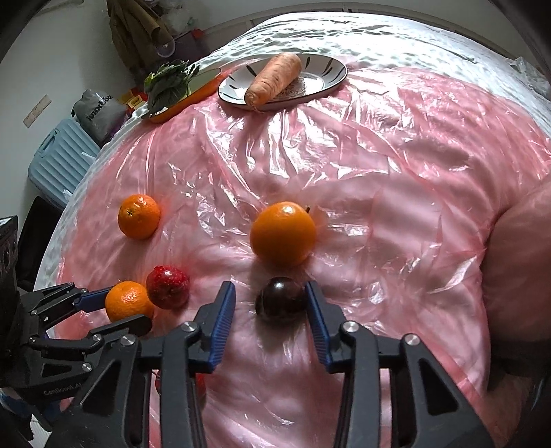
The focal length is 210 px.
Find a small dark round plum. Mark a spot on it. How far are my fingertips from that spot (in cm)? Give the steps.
Where the fingertips would meet: at (271, 289), depth ≈ 12.9 cm
Small dark round plum: at (281, 299), depth ≈ 10.5 cm
Ahead = object depth - fingertip depth = 10.5 - 12.9 = -2.4 cm
Right of the fingertips ≈ 0.5 cm
Down from the fingertips ≈ -0.1 cm
Straight-line distance = sqrt(ahead^2 + right^2 + down^2) = sqrt((-2.4)^2 + 0.5^2 + (-0.1)^2) = 2.5 cm
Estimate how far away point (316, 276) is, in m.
0.123
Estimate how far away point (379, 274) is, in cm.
11.1
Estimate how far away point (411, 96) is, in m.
0.164
